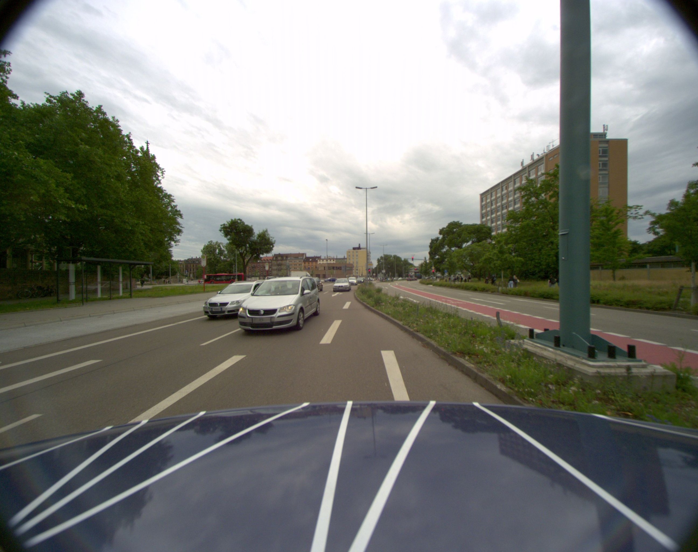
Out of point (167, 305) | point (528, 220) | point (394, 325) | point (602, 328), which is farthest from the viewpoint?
point (528, 220)

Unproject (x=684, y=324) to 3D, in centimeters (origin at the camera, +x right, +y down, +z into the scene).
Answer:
(1256, 173, 923)

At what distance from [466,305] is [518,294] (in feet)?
28.8

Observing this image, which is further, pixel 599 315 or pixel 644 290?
pixel 644 290

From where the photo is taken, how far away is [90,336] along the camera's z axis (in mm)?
8064

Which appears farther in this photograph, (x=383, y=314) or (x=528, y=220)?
(x=528, y=220)

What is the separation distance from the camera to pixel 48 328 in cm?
908

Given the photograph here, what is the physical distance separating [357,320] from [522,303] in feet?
45.8

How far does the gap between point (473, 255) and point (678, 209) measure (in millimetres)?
40363

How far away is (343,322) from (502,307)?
10.1m

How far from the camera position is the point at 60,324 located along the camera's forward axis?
31.3 feet

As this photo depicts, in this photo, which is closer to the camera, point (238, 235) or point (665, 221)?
point (665, 221)

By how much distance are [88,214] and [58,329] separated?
20.2 metres

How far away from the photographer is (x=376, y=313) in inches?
400

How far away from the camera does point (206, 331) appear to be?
8268 millimetres

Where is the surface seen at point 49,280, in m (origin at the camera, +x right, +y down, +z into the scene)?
(-26.17, 0.12, 21.32)

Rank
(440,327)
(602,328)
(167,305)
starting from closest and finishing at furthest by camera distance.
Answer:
(440,327) < (602,328) < (167,305)

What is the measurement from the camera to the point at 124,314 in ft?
39.6

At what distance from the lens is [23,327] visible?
854 cm

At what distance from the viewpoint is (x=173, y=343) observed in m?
6.74

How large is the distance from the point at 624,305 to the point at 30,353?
22.8 m

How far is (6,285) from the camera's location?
1750cm

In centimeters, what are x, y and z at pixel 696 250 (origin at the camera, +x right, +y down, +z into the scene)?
(1396, -115, 990)
